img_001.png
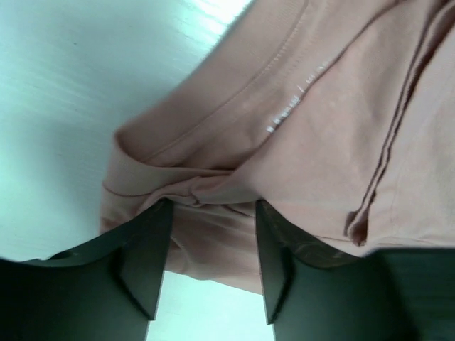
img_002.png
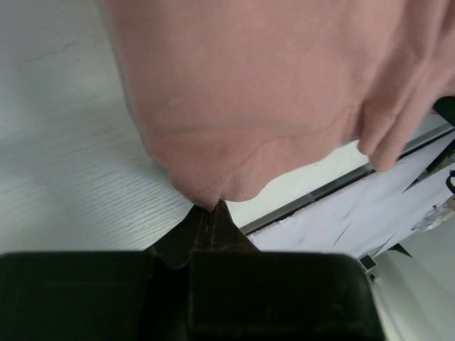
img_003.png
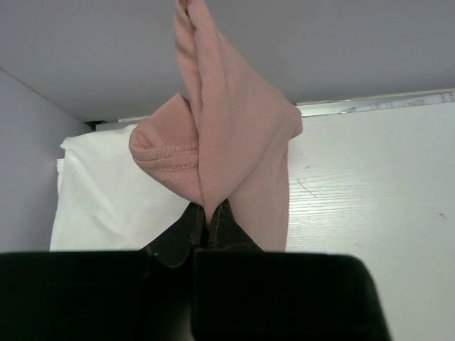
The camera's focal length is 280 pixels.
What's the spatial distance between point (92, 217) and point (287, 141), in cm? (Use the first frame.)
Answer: It comes to 11.0 cm.
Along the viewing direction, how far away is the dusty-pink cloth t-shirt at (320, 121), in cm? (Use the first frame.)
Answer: 14.4 cm.
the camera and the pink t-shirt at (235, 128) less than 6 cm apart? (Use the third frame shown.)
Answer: no
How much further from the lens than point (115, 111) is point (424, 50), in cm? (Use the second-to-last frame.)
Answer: 4.3 cm behind.
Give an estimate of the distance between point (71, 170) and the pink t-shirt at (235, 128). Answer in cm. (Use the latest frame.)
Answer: The distance is about 32.6 cm.
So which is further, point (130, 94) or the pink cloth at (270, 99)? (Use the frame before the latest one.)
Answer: The pink cloth at (270, 99), it's more distant.
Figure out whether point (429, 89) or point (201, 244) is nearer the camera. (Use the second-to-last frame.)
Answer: Point (201, 244) is closer to the camera.
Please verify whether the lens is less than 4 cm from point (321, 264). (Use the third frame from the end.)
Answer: no
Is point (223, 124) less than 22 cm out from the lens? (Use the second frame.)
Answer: yes
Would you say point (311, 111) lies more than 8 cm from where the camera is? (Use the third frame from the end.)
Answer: yes
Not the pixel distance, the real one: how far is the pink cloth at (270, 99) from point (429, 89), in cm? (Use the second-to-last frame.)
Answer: Roughly 10.4 cm in a straight line.
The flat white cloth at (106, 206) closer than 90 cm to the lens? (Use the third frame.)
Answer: yes
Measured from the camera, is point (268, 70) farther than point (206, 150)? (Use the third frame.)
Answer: yes
